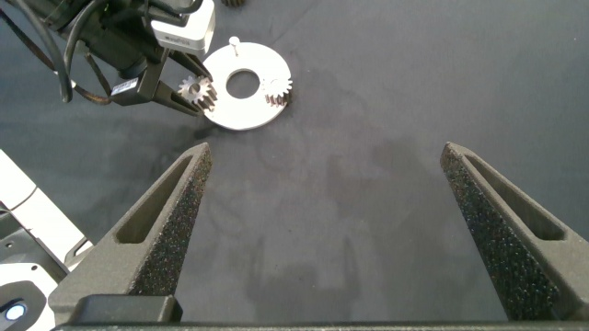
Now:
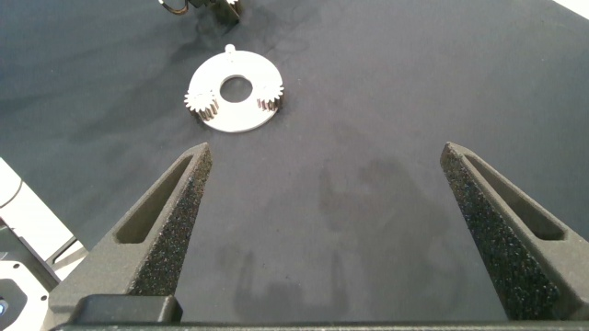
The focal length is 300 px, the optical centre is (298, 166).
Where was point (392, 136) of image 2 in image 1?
[408, 129]
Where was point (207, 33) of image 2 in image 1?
hidden
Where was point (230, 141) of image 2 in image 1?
[239, 138]
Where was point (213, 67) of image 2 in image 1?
[217, 61]
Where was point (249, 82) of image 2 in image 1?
[257, 76]
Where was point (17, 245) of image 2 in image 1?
[35, 246]
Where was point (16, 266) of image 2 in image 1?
[33, 267]
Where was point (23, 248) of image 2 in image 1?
[40, 249]
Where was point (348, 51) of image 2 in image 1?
[360, 37]
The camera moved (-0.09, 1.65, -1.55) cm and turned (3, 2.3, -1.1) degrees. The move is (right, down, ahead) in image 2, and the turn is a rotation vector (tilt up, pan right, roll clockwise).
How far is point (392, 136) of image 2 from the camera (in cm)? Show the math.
Match in image 1: (408, 129)
Lens distortion: small
Corrected for the turn = (408, 129) rotated by (-3, -2.3, 1.1) degrees = (395, 147)
Shift in y = 147 - 136 = 11 px
Pixels from centre = 147 - 166 = -19 px
Depth = (focal length * move down - pixels from centre * move ahead) / shift = (300 * 1.65 - (-19) * (-1.55)) / 11 = (495 - 29.45) / 11 = 465.55 / 11 = 42.3 cm
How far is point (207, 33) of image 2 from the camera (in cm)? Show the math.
Match in image 1: hidden, so can't triangulate
Depth by eye ≈ 48.8 cm
